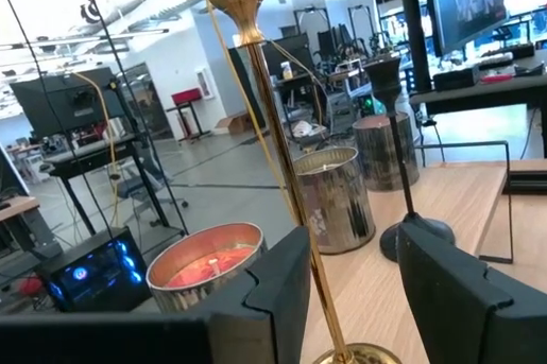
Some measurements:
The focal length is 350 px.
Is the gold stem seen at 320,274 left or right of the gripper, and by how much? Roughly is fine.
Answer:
left 10 mm
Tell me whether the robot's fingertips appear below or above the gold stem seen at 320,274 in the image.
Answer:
above
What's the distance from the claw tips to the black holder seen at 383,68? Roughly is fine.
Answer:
194 mm
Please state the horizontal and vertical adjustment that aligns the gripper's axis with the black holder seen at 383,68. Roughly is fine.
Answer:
right 40 mm / up 43 mm
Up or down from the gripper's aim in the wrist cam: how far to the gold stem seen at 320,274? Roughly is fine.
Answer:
down 47 mm
